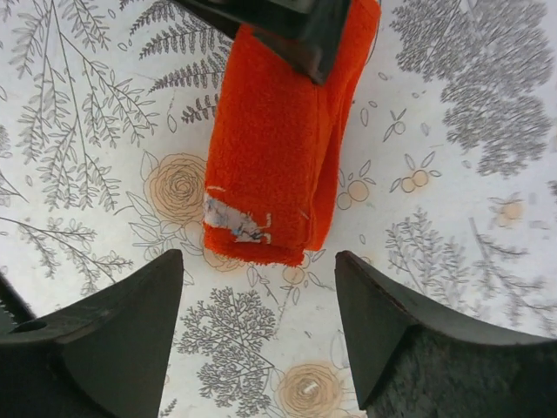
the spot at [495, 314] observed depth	23.9 centimetres
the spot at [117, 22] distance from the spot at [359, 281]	17.7 centimetres
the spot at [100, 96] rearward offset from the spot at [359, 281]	7.7 centimetres
